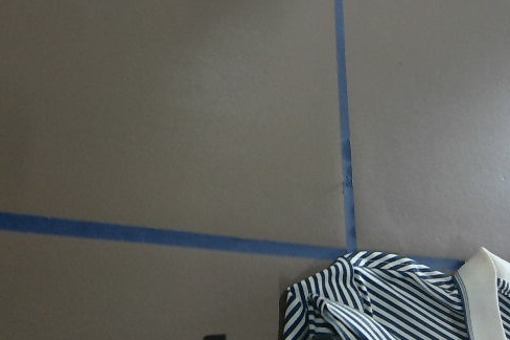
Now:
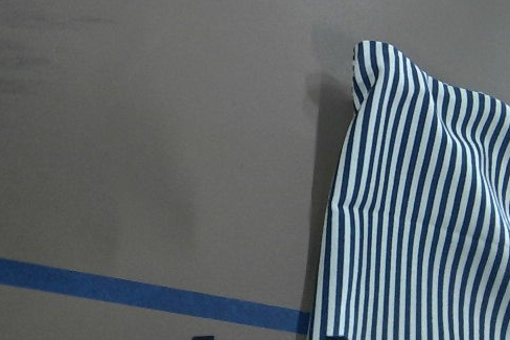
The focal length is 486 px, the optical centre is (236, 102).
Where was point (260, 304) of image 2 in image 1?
[8, 215]
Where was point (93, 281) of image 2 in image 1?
out of view
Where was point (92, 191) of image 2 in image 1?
out of view
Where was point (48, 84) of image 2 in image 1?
out of view
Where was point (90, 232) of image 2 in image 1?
out of view
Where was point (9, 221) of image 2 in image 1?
out of view
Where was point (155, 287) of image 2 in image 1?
out of view
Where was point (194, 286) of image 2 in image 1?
out of view
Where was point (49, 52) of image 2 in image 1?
out of view
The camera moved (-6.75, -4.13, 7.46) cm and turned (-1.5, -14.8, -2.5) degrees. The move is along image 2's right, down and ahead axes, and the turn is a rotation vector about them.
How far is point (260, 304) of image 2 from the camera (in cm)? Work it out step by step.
In image 1: (8, 215)
Lens distortion: small
Without the rotation = (8, 215) rotated by (1.5, 14.8, 2.5) degrees = (144, 187)
Shift in y = 187 − 304 = -117 px
Pixels from centre = 187 − 102 = 85 px
Depth = (focal length × move down − pixels from centre × move ahead) ÷ shift = (486 × (-4.13) − 85 × 7.46) ÷ (-117) = (-2007.18 − 634.1) ÷ (-117) = -2641.28 ÷ (-117) = 22.6 cm
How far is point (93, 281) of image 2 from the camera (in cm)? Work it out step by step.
In image 1: out of view, so can't triangulate
Estimated depth ≈ 20.8 cm
